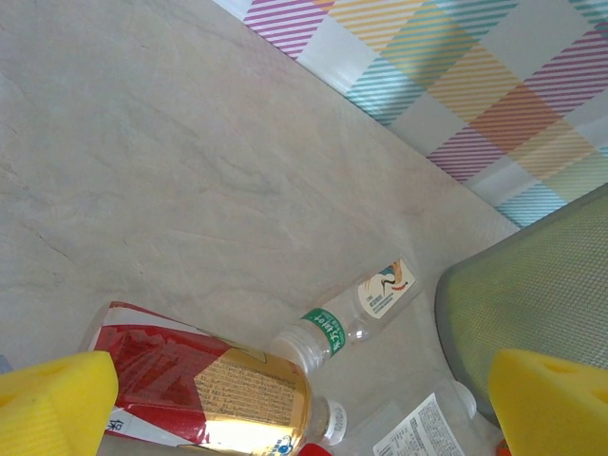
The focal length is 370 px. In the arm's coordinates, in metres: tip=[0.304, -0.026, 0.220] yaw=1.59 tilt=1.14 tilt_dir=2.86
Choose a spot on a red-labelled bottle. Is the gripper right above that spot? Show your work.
Red-labelled bottle: pixel (199, 389)
Where the gripper would land: (152, 427)
Offset right in the image ≈ 0.020 m
Offset up in the image ≈ 0.020 m
Image right, in the arm's axes = (cos(yaw), sin(yaw)) = (cos(1.59), sin(1.59)) = (-0.019, 1.000)
Image up, in the arm's axes = (-sin(yaw), cos(yaw)) = (-1.000, -0.019)
Move = offset right × image right + offset up × image up = 0.020 × (-0.019, 1.000) + 0.020 × (-1.000, -0.019) = (-0.020, 0.020) m
Target = tip + move = (0.304, -0.026) + (-0.020, 0.020) = (0.284, -0.006) m
Distance to move = √((-0.020)² + 0.020²) = 0.028 m
Lined up (within 0.02 m)? 0.028 ≥ 0.02, so no
